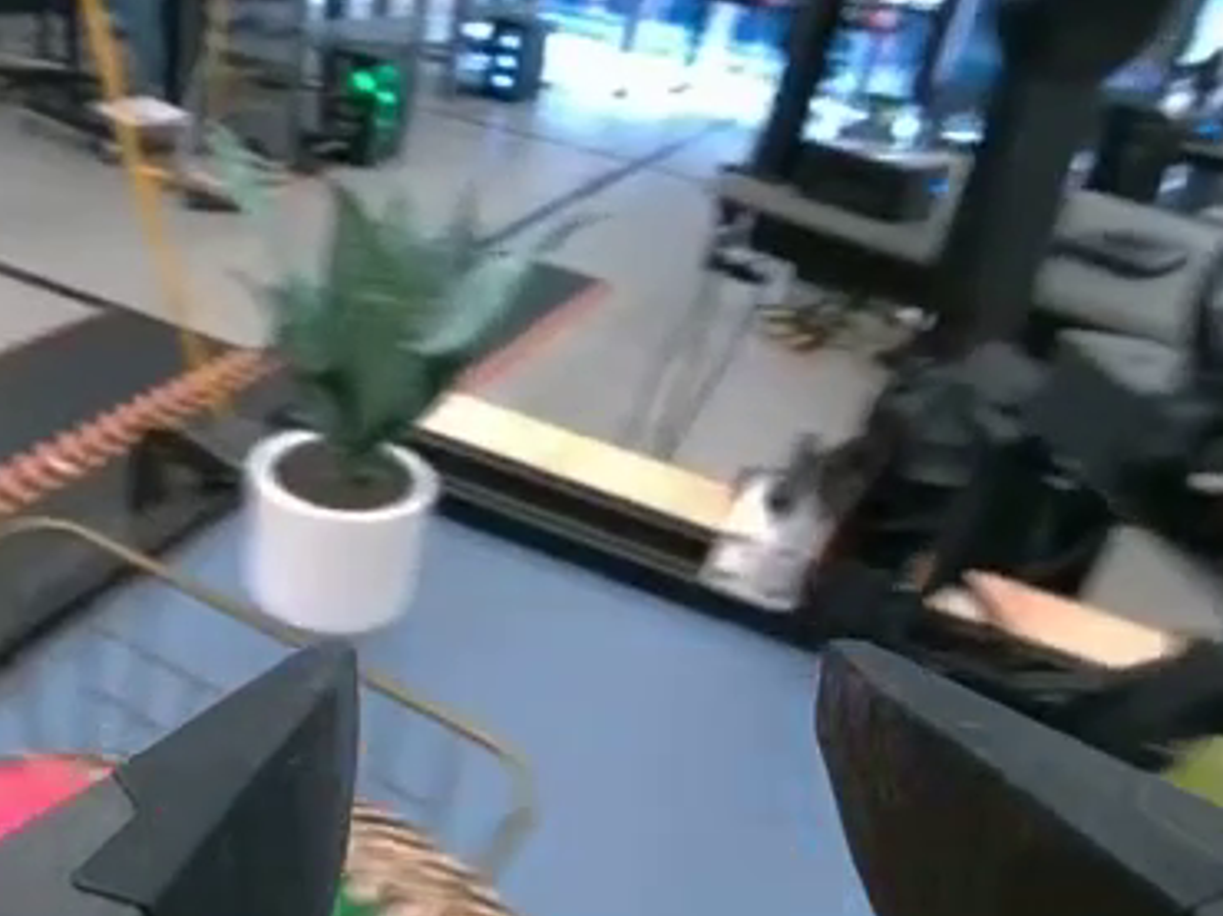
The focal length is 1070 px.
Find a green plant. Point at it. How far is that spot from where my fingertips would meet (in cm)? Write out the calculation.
Where the fingertips would meet: at (580, 700), depth ~ 11.0 cm
Green plant: at (394, 315), depth ~ 47.5 cm
Ahead = object depth - fingertip depth = 47.5 - 11.0 = 36.5 cm
Right of the fingertips ~ -4.8 cm
Down from the fingertips ~ -10.7 cm
Distance = sqrt(ahead**2 + right**2 + down**2) = sqrt(36.5**2 + (-4.8)**2 + (-10.7)**2) = 38.3 cm
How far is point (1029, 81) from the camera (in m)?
0.514
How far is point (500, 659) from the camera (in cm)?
56.4
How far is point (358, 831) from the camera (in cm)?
44.2
